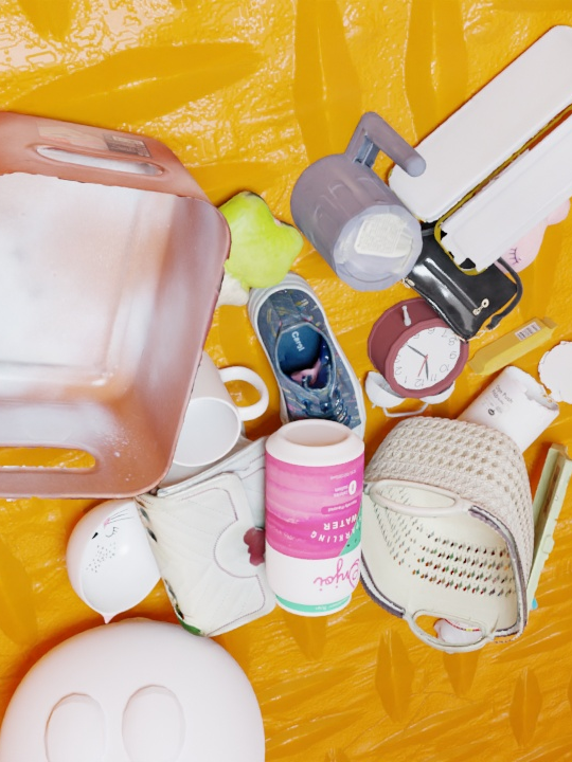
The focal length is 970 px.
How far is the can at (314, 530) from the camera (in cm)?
88.9
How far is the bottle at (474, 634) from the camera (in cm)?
125.9
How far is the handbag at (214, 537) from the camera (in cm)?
94.6
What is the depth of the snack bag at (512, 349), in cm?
101.7
